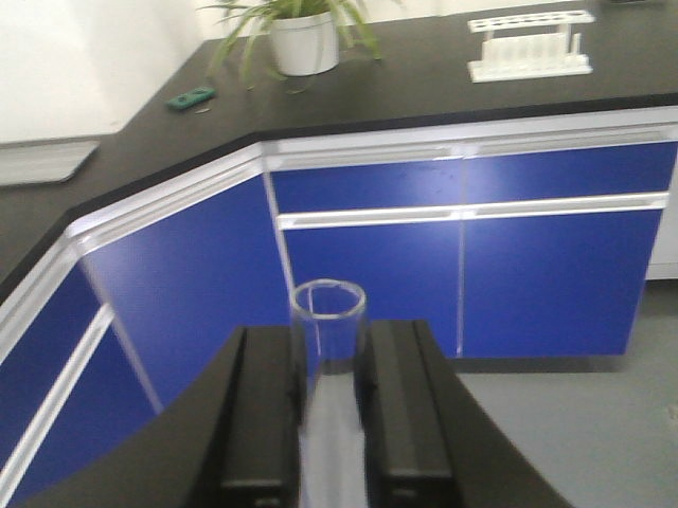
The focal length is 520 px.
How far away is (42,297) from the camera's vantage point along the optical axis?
77.0cm

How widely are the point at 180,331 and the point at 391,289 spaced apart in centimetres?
47.5

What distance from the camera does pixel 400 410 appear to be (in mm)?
82

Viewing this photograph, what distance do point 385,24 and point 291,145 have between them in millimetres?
665

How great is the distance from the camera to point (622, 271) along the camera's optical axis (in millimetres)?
1127

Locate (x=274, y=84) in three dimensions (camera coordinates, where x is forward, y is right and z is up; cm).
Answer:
(116.7, -11.7, 32.5)

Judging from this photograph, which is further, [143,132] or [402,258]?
[402,258]

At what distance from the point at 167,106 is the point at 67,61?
0.694ft

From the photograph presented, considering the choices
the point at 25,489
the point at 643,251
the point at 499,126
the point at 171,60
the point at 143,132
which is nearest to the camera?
the point at 25,489

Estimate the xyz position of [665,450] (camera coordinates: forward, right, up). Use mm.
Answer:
(1177, 760, -497)

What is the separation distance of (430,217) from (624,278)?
1.480ft

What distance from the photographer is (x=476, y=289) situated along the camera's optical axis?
1193 millimetres

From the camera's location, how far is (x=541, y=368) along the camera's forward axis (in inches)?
55.12

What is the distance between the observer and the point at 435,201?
106.0 centimetres

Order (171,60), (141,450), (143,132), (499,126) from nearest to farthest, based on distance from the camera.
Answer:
(141,450), (499,126), (143,132), (171,60)

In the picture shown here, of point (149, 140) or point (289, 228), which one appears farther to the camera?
point (289, 228)

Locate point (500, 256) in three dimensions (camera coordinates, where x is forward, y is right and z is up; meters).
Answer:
(1.129, 0.373, -0.058)

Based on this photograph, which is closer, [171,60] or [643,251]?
[643,251]

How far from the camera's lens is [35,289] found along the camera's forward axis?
75.5cm

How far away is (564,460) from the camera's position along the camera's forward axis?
118.6cm

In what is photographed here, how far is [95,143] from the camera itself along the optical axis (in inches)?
39.17

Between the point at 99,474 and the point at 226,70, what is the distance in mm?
1320

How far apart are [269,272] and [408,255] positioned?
30.9cm
